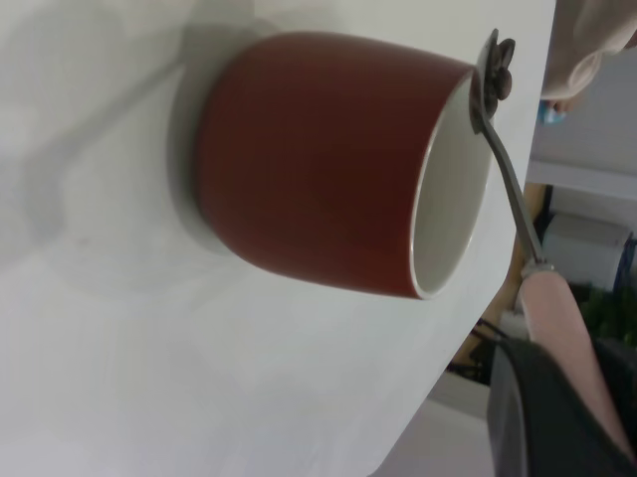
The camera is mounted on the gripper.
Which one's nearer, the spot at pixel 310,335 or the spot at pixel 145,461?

The spot at pixel 145,461.

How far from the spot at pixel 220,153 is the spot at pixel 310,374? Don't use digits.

Nineteen centimetres.

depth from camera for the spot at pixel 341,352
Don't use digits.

Forty centimetres.

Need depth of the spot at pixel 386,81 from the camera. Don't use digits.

Nineteen centimetres.

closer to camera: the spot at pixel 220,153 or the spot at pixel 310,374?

The spot at pixel 220,153.

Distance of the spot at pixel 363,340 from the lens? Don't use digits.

Forty-two centimetres.

